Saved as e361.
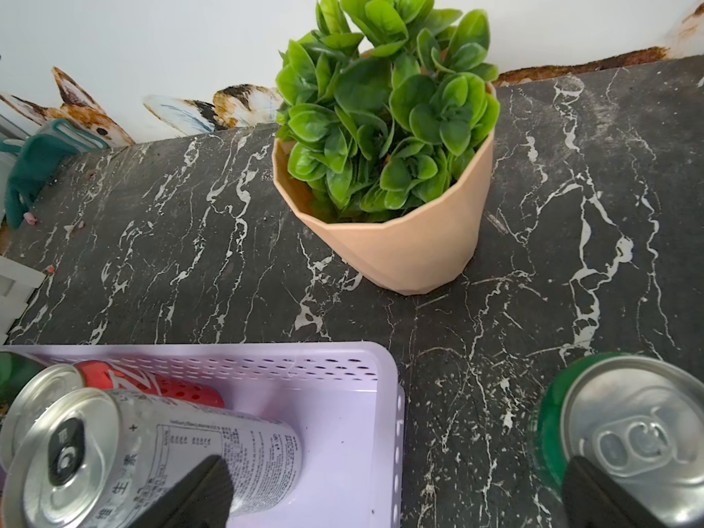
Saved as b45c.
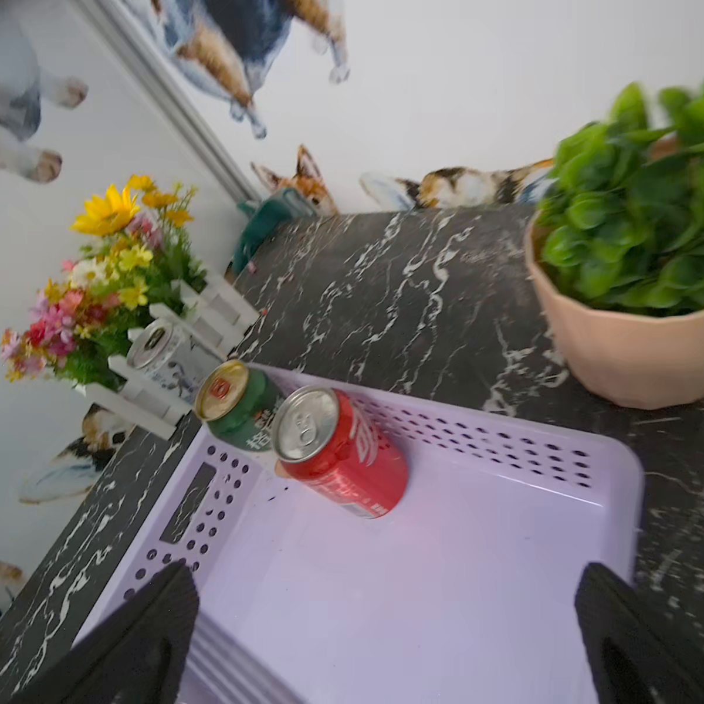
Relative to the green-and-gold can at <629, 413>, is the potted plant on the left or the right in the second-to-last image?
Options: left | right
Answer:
left
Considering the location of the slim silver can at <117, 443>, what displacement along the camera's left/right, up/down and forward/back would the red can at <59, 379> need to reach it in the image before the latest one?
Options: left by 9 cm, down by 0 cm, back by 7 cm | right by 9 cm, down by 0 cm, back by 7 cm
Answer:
right by 9 cm, down by 0 cm, back by 7 cm
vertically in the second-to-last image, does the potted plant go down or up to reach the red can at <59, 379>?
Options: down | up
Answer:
down
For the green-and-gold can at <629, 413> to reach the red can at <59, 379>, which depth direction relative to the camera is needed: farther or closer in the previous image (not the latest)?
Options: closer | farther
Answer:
farther
